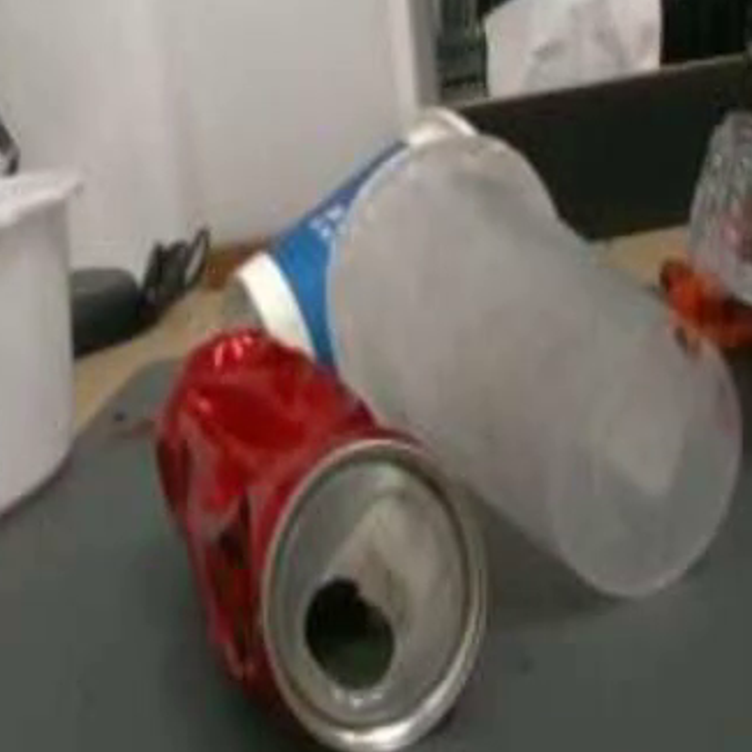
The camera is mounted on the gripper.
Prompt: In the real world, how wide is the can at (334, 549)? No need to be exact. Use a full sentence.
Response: The span of the can at (334, 549) from edge to edge is 6 centimetres.

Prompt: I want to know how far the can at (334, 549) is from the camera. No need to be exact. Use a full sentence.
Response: The camera depth at the can at (334, 549) is 25 centimetres.

